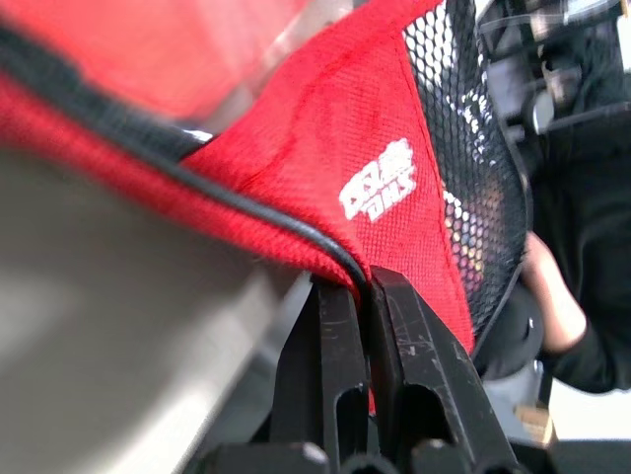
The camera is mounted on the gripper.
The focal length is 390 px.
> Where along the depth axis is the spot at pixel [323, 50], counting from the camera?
The depth is 9.9 centimetres.
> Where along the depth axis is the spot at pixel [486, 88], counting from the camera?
The depth is 16.9 centimetres.
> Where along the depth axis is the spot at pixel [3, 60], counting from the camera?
The depth is 6.2 centimetres.
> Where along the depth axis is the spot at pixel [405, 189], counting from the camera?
The depth is 13.1 centimetres.
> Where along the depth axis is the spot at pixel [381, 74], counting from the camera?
The depth is 11.2 centimetres.
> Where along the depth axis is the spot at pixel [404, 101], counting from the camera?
The depth is 12.4 centimetres.
